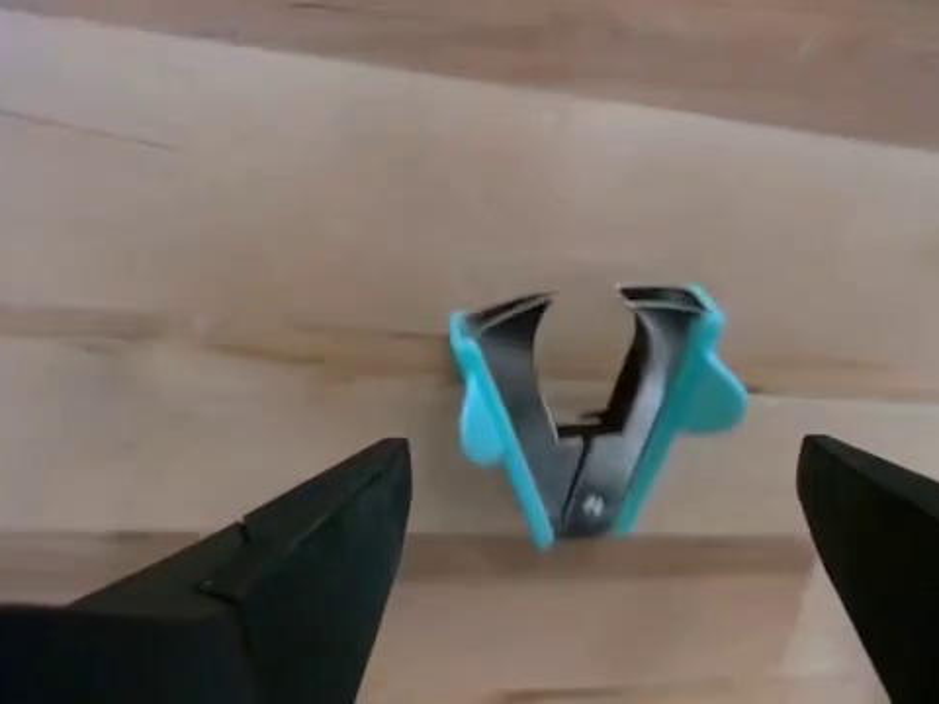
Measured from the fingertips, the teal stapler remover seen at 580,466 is 2 centimeters away.
